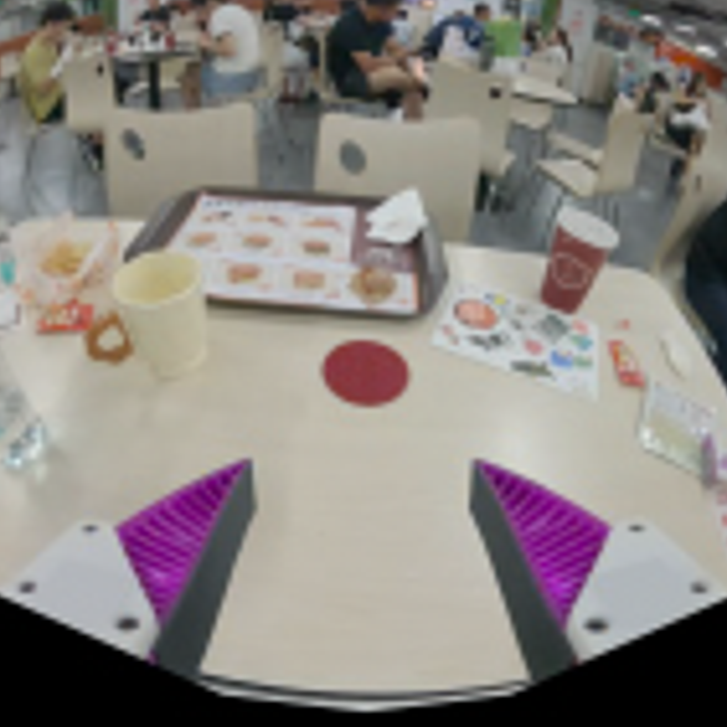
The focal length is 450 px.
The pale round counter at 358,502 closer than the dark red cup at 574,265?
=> yes
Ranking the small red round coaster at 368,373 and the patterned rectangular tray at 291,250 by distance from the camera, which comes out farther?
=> patterned rectangular tray
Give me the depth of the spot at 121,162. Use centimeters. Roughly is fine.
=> 76
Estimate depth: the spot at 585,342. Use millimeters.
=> 531
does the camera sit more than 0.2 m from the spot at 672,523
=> yes
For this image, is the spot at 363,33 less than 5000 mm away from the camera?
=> yes
